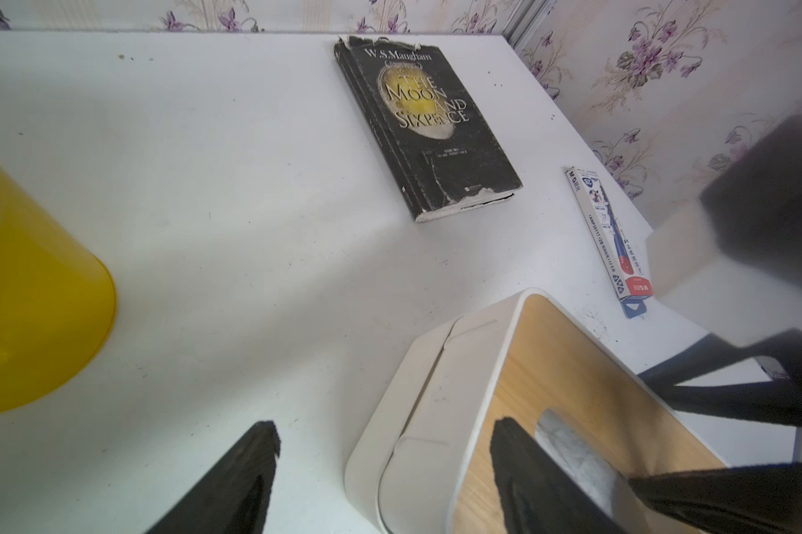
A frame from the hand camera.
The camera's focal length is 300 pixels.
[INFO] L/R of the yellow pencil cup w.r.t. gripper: left
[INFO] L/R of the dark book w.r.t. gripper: right
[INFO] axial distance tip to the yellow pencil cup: 1.5 inches
